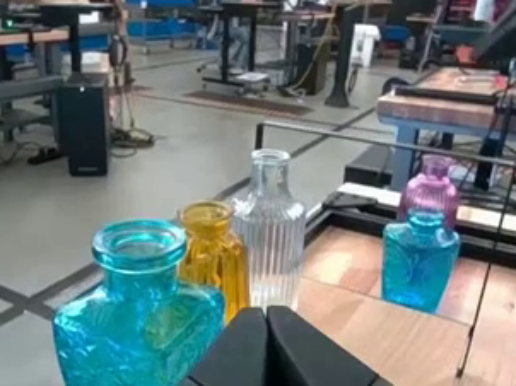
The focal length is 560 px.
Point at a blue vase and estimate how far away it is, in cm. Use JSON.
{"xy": [422, 243], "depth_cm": 50.6}
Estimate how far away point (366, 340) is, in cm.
41.4
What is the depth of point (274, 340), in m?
0.089
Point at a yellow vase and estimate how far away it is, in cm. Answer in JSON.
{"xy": [212, 265], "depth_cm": 33.9}
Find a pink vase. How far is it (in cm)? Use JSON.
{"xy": [429, 192], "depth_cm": 56.8}
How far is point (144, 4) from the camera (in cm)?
568.1
